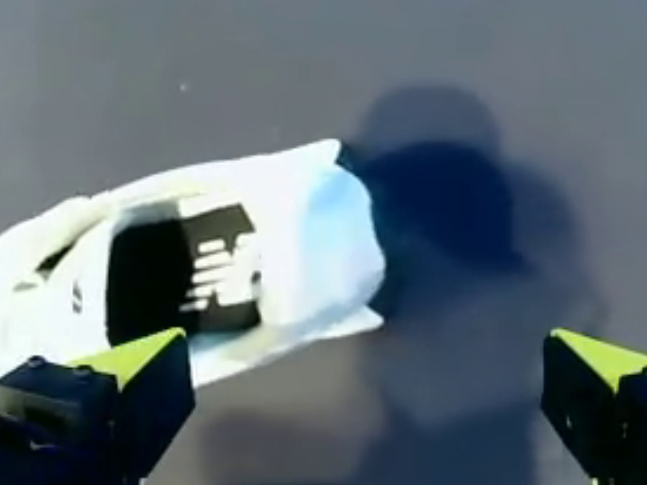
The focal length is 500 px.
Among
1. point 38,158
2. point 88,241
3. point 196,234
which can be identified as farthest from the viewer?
point 38,158

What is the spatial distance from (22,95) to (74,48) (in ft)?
0.172

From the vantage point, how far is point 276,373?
25.8 cm

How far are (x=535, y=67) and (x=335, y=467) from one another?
0.238m

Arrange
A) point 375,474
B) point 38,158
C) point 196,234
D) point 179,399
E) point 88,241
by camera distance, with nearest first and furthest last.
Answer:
point 179,399
point 88,241
point 196,234
point 375,474
point 38,158

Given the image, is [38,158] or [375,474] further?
[38,158]

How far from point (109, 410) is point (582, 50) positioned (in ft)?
0.836

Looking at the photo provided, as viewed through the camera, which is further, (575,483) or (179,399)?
(575,483)

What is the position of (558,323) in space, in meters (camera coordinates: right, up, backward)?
(0.117, -0.045, -0.231)

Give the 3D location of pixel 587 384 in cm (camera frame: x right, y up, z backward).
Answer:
(5.1, -3.1, -8.7)

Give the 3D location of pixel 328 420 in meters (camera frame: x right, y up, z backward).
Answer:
(0.001, -0.096, -0.255)

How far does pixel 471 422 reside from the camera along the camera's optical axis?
242mm

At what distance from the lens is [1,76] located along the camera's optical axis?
28.6cm

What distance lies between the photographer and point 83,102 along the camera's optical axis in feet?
0.893

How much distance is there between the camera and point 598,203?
22.3 cm

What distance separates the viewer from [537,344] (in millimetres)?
233

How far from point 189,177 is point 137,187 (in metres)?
0.022

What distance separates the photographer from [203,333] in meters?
0.218

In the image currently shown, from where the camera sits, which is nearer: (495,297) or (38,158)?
(495,297)

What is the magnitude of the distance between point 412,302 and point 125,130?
0.605 feet

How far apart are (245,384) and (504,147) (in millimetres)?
183

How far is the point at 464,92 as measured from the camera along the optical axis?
0.761 feet

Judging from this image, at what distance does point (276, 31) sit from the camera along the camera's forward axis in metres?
0.248
